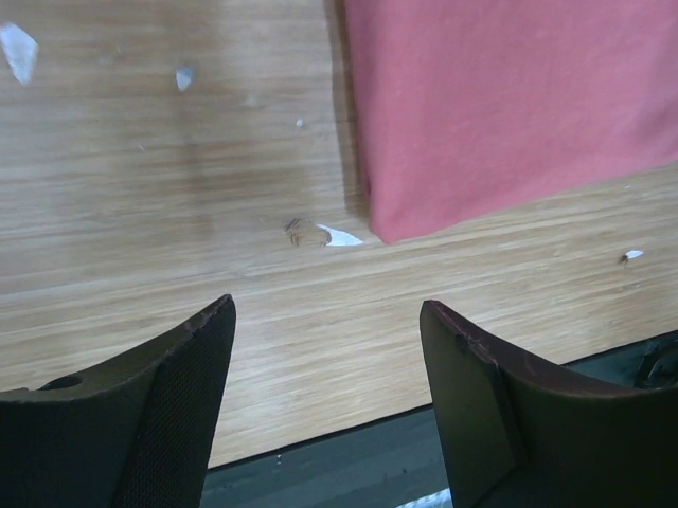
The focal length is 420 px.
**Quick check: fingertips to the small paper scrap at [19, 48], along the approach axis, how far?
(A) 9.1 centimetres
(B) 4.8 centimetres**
B

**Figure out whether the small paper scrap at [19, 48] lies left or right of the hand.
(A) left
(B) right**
A

